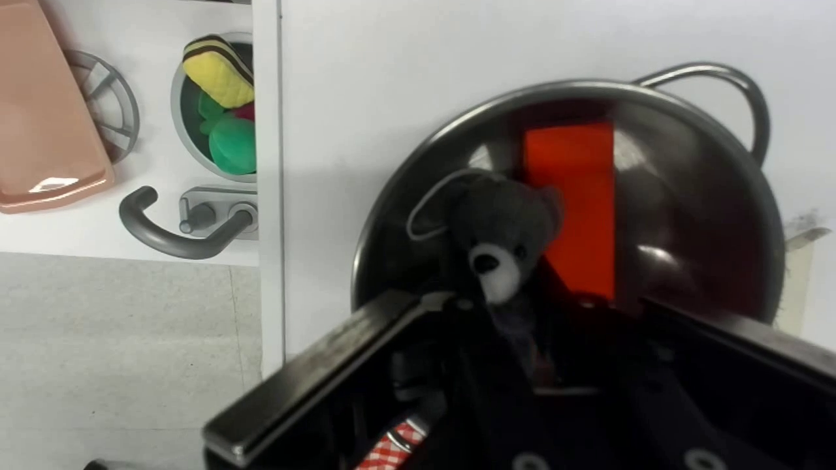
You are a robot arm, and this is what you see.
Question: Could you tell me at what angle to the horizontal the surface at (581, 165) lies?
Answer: ~1°.

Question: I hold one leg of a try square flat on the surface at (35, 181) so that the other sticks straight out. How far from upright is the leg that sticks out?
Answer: ~7°.

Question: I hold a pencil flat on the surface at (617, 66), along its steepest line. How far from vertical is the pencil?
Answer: ~90°.

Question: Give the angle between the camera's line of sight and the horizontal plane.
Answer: ~75°.

